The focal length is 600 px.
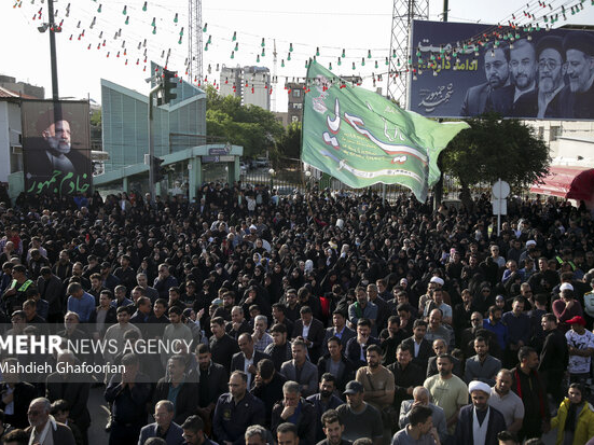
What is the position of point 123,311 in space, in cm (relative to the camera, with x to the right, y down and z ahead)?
(-216, 112, 751)

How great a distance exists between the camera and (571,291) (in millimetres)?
8463

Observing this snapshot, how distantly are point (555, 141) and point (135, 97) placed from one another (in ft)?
85.7

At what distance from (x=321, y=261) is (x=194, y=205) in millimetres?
9506

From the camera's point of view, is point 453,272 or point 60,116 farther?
point 60,116

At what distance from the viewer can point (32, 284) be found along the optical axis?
29.8 ft

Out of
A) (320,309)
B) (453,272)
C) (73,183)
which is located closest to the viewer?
(320,309)

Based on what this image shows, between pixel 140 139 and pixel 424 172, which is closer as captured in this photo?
pixel 424 172

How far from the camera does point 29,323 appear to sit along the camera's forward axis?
7.41 meters

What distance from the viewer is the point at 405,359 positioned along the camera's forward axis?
20.8 ft

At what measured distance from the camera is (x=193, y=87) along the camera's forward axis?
34.9m

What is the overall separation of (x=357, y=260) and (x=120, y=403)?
659 centimetres

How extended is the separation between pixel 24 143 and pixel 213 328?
18403 millimetres

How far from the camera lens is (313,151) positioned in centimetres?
1554

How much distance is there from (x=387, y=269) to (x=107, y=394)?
6.67 m

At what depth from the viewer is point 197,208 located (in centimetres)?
2006

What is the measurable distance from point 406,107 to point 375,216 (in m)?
9.15

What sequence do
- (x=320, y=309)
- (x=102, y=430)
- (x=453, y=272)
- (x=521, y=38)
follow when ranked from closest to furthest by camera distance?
(x=102, y=430)
(x=320, y=309)
(x=453, y=272)
(x=521, y=38)

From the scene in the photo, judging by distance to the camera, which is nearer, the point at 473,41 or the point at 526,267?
the point at 526,267

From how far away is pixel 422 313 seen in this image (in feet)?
29.5

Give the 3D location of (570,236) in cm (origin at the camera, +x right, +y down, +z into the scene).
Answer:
(663, 34, 1464)

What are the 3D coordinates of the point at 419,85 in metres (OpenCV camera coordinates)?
(5.30, -5.90, 26.01)

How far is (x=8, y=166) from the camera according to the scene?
88.4 ft
